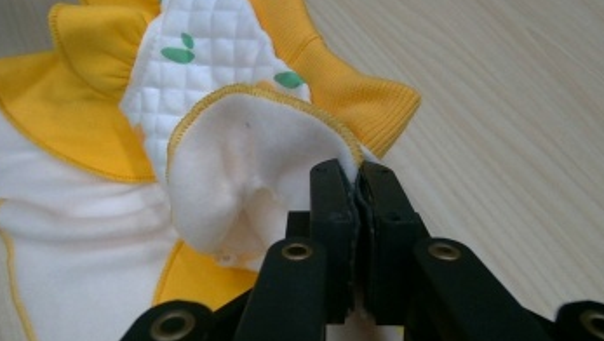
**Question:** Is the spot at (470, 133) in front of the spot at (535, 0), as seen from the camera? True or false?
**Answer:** True

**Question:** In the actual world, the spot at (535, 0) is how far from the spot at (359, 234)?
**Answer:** About 11.5in

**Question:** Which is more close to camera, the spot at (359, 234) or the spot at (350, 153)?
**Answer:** The spot at (359, 234)

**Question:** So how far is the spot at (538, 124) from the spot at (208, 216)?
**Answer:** About 8.3in

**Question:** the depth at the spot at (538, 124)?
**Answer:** About 9.0in

